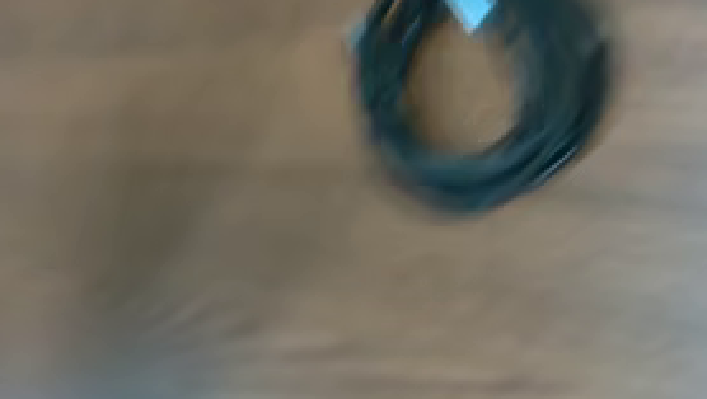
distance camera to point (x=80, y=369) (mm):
609
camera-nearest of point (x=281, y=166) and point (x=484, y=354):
point (x=484, y=354)
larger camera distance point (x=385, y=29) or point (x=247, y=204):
point (x=247, y=204)
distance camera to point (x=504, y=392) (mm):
366
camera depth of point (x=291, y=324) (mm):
461
